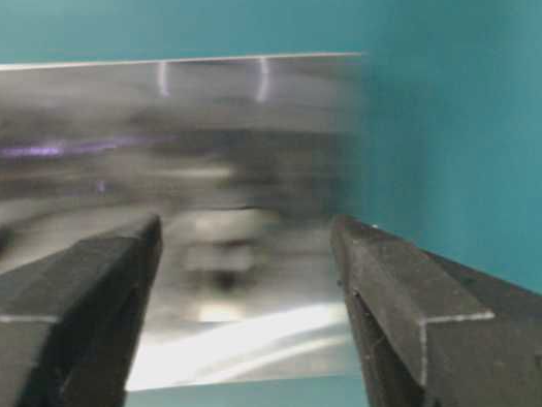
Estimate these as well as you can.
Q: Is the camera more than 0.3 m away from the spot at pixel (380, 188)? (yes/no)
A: No.
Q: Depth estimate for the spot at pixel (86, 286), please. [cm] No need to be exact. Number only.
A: 10
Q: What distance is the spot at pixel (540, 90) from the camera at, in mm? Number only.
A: 228
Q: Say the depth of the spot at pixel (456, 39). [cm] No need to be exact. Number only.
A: 22
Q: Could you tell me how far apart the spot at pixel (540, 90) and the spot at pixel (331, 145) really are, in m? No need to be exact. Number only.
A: 0.08
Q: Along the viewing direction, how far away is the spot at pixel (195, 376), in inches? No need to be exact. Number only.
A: 8
